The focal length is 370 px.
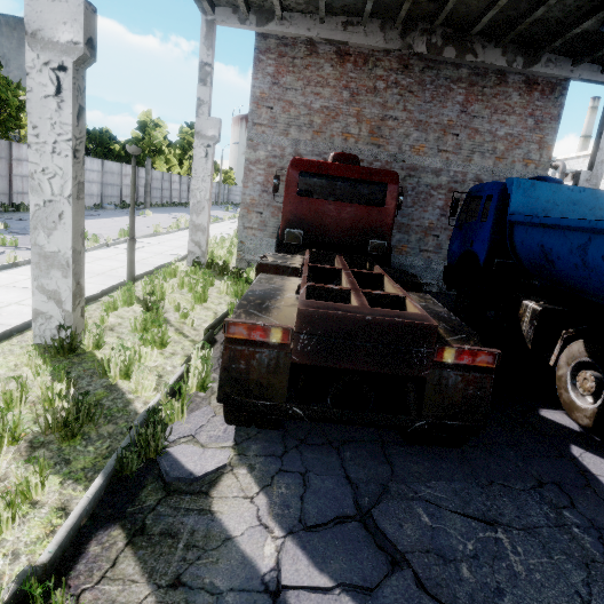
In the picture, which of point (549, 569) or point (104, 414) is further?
point (104, 414)

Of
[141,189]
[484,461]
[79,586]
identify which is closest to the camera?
[79,586]

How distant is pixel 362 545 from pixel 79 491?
2440 millimetres

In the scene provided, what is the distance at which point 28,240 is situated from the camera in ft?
42.4

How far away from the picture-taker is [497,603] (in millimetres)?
2763

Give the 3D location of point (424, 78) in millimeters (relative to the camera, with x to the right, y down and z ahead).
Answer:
(4111, -7473, 11483)

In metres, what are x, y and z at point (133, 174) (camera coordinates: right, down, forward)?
(-3.70, -2.84, 8.12)

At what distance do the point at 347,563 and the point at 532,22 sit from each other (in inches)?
518

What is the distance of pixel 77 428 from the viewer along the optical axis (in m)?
3.98

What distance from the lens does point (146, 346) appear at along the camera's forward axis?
5937 mm

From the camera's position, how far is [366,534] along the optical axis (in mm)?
3179

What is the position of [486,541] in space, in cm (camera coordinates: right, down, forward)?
(160, 205, 322)

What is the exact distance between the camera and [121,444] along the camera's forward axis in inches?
149

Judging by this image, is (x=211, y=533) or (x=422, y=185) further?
(x=422, y=185)

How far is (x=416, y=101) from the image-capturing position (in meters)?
11.7

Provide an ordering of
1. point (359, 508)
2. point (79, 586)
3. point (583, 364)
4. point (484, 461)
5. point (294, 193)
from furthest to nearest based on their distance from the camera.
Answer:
point (294, 193) > point (583, 364) > point (484, 461) > point (359, 508) > point (79, 586)

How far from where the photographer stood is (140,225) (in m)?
21.6

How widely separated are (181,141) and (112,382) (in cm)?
5665

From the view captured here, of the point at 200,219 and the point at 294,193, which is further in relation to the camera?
the point at 200,219

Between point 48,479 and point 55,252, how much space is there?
11.2 ft

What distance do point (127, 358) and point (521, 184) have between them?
8.12m

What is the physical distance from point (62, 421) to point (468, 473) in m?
4.38

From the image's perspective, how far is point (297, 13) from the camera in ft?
34.4
